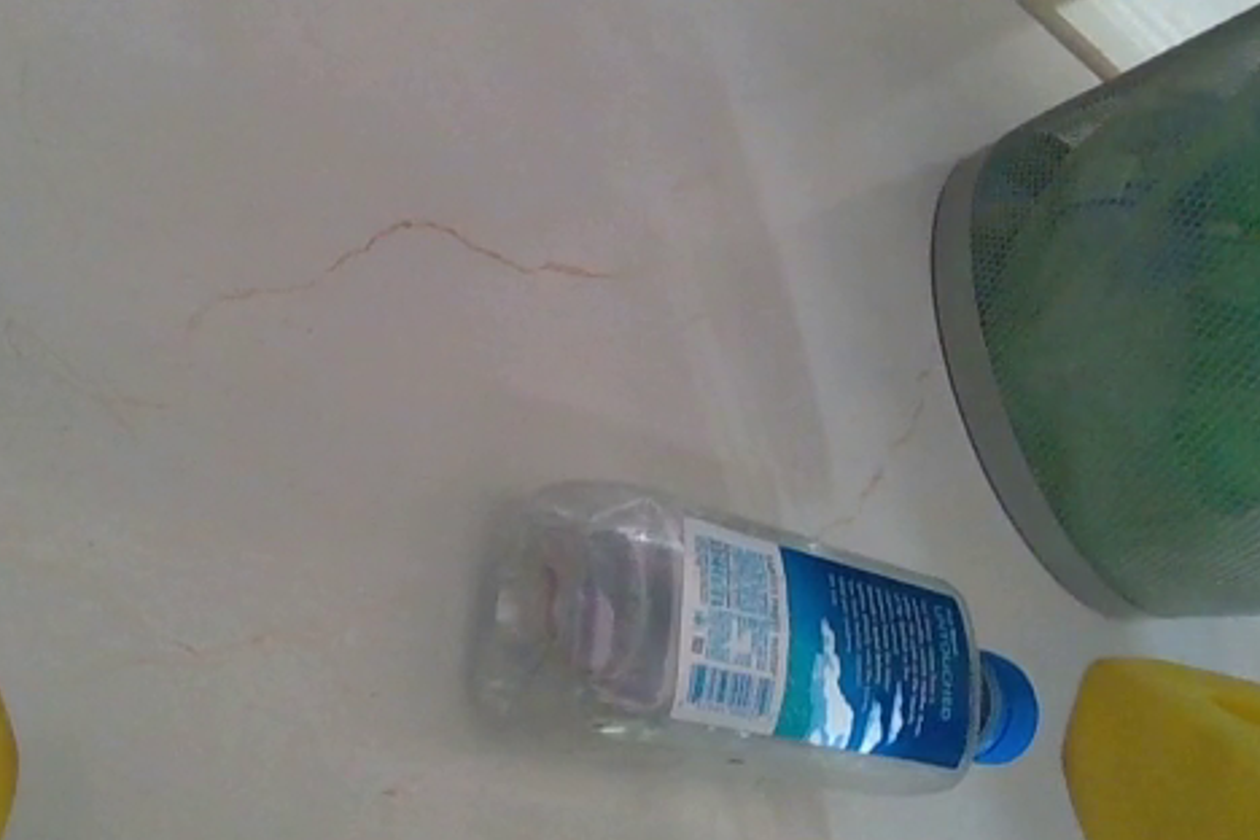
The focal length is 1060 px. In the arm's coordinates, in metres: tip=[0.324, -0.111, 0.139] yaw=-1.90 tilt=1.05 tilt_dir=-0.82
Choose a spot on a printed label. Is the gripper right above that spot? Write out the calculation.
Printed label: at (819, 650)
Going straight down, the gripper lands at: (81, 758)
Error right in the picture ≈ 0.136 m
Error up in the picture ≈ 0.023 m
Picture right, in the arm's axes = (cos(yaw), sin(yaw)) = (cos(-1.90), sin(-1.90)) = (-0.323, -0.946)
Picture up, in the arm's axes = (-sin(yaw), cos(yaw)) = (0.946, -0.323)
Move = error right × picture right + error up × picture up = 0.136 × (-0.323, -0.946) + 0.023 × (0.946, -0.323) = (-0.022, -0.136) m
Target = tip + move = (0.324, -0.111) + (-0.022, -0.136) = (0.302, -0.247) m
Distance to move = √((-0.022)² + (-0.136)²) = 0.138 m
Lined up (within 0.02 m)? 0.138 ≥ 0.02, so no
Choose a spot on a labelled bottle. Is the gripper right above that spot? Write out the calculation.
Labelled bottle: at (652, 620)
Going straight down, the gripper lands at: (81, 758)
Error right in the picture ≈ 0.093 m
Error up in the picture ≈ 0.027 m
Picture right, in the arm's axes = (cos(yaw), sin(yaw)) = (cos(-1.90), sin(-1.90)) = (-0.323, -0.946)
Picture up, in the arm's axes = (-sin(yaw), cos(yaw)) = (0.946, -0.323)
Move = error right × picture right + error up × picture up = 0.093 × (-0.323, -0.946) + 0.027 × (0.946, -0.323) = (-0.004, -0.097) m
Target = tip + move = (0.324, -0.111) + (-0.004, -0.097) = (0.320, -0.208) m
Distance to move = √((-0.004)² + (-0.097)²) = 0.097 m
Lined up (within 0.02 m)? 0.097 ≥ 0.02, so no
